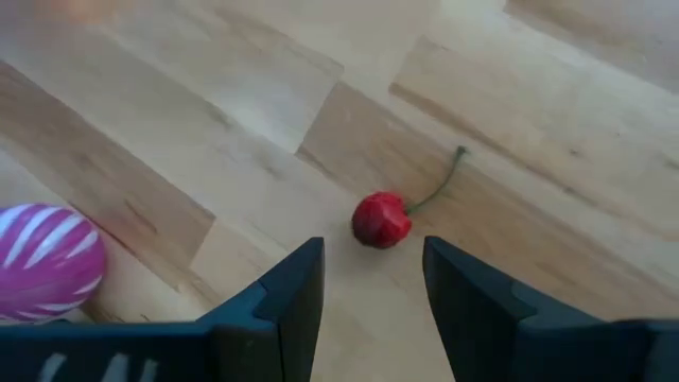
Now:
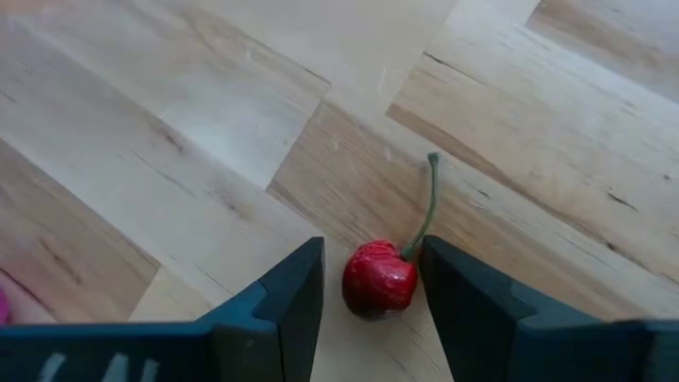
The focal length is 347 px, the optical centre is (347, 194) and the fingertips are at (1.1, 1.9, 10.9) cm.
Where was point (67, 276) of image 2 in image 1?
[146, 228]
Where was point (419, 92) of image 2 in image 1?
[414, 72]
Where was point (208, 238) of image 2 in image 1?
[251, 194]
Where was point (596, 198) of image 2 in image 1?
[559, 153]
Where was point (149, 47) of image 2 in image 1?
[198, 43]
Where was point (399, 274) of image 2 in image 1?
[399, 220]
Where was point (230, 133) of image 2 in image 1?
[266, 110]
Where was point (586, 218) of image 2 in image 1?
[550, 169]
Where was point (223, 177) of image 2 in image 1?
[260, 146]
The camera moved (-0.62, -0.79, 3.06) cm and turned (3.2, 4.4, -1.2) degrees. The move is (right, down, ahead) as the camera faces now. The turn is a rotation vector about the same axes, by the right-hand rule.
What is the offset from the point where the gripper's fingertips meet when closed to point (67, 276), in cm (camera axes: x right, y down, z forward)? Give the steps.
Same point in image 1: (146, 228)
Lens distortion: small
Corrected for the turn = (146, 228) rotated by (-3.2, -4.4, 1.2) degrees = (106, 245)
Parallax in x = 106 - 67 = 39 px
Pixels from centre = 106 - 347 = -241 px
Depth = (focal length × move right - pixels from centre × move ahead) / parallax = (347 × (-0.62) - (-241) × 3.06) / 39 = (-215.14 - (-737.46)) / 39 = 522.32 / 39 = 13.4 cm
Right of the camera ≈ -11.0 cm
Down from the camera ≈ 3.2 cm
From the fingertips = (right, down, depth) - fingertips = (-11.0, 3.2, 13.4) - (1.1, 1.9, 10.9) = (-12.1, 1.3, 2.5) cm
Between the fingers? no
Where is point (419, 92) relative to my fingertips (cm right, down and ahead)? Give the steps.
Same point in image 1: (414, 72)
Lens distortion: small
Corrected for the turn = (414, 72) rotated by (-3.2, -4.4, 1.2) degrees = (388, 96)
Parallax in x = 388 - 419 = -31 px
Pixels from centre = 388 - 347 = 41 px
Depth = (focal length × move right - pixels from centre × move ahead) / parallax = (347 × (-0.62) - 41 × 3.06) / (-31) = (-215.14 - 125.46) / (-31) = -340.6 / (-31) = 11.0 cm
Right of the camera = (x - centre x) × depth / focal length = (419 - 347) × 11.0 / 347 = 2.3 cm
Down from the camera = (y - centre y) × depth / focal length = (92 - 194) × 11.0 / 347 = -3.2 cm
From the fingertips = (right, down, depth) - fingertips = (2.3, -3.2, 11.0) - (1.1, 1.9, 10.9) = (1.2, -5.1, 0.1) cm
Between the fingers? no
